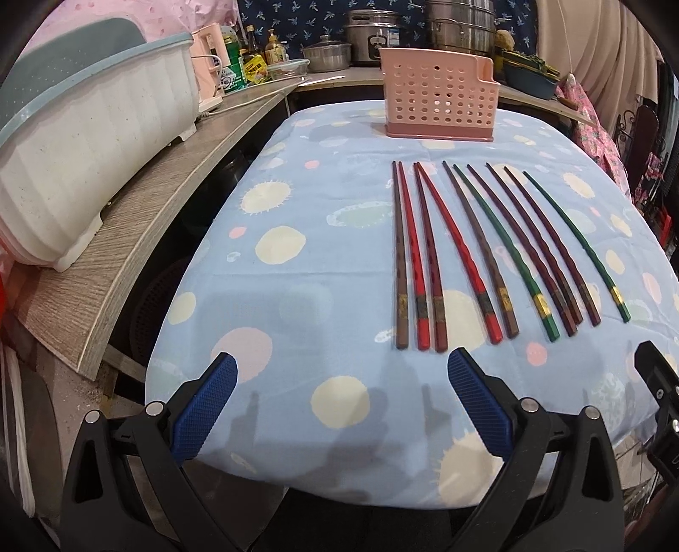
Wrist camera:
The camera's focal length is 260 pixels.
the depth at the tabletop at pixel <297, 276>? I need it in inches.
8.4
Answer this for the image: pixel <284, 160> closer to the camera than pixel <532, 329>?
No
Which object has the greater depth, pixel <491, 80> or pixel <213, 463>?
pixel <491, 80>
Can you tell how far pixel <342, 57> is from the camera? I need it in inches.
28.3
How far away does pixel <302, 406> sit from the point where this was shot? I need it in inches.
5.8
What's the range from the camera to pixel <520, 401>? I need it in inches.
2.5
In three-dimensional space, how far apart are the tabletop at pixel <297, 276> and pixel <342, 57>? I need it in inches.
37.6
